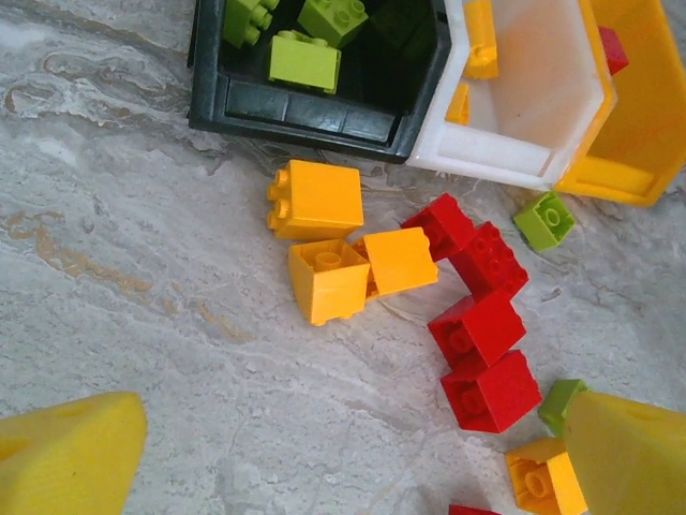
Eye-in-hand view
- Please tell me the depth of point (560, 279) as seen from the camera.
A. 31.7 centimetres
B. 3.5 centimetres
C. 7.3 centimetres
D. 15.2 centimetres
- A. 31.7 centimetres
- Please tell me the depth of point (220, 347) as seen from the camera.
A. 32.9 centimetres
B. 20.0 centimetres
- B. 20.0 centimetres
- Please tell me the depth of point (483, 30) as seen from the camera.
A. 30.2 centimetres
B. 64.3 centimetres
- A. 30.2 centimetres
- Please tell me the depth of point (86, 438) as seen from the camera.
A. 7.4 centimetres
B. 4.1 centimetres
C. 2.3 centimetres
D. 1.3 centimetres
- A. 7.4 centimetres
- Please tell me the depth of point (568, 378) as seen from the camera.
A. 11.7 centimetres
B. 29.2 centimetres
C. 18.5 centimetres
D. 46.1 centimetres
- B. 29.2 centimetres
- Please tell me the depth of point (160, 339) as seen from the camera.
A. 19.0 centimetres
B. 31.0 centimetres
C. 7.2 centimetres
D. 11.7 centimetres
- A. 19.0 centimetres
